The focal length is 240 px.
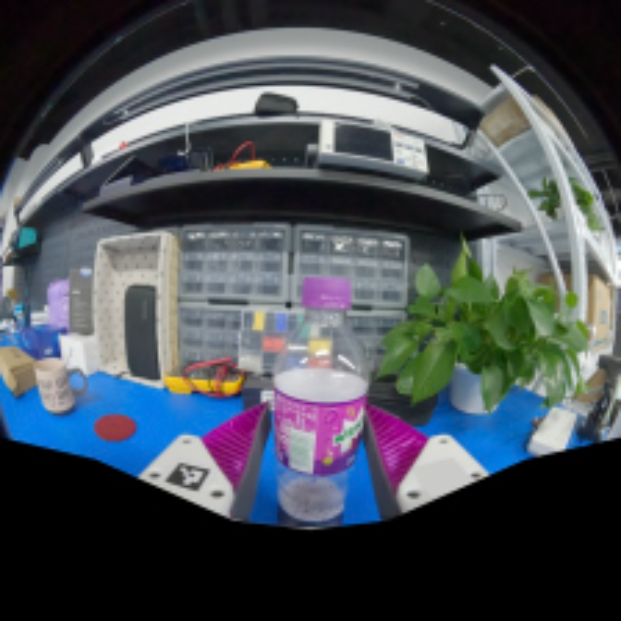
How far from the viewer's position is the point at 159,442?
26.6 cm

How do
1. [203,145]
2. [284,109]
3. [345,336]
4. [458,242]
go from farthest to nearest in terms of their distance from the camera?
[458,242] > [203,145] > [284,109] > [345,336]

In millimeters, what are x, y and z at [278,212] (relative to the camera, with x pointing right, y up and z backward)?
(-91, 272, -636)

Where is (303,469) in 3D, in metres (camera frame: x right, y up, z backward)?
(-0.005, -0.100, -0.127)

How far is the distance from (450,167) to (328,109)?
1.609ft

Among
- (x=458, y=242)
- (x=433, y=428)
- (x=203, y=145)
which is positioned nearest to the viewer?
(x=433, y=428)

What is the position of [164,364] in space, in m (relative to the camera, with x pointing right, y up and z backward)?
(-0.323, -0.121, -0.455)

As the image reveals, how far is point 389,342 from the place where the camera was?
1.524 ft

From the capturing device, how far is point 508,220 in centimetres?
41.4

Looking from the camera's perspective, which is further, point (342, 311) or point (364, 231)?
point (364, 231)

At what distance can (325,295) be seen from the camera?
0.131 meters

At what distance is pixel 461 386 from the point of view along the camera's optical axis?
0.406 meters

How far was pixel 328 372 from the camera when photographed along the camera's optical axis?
0.123 metres

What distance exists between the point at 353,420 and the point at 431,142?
69.7 cm

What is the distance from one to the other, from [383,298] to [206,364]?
16.99 inches

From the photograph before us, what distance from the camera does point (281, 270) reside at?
1.739 ft

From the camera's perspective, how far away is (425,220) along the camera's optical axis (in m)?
0.585

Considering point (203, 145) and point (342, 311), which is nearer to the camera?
point (342, 311)

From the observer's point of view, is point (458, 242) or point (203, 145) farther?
point (458, 242)

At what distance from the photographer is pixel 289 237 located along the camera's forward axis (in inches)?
20.57

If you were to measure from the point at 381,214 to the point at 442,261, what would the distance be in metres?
0.292

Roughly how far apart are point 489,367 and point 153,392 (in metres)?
0.624

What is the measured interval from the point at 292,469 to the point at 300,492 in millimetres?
23
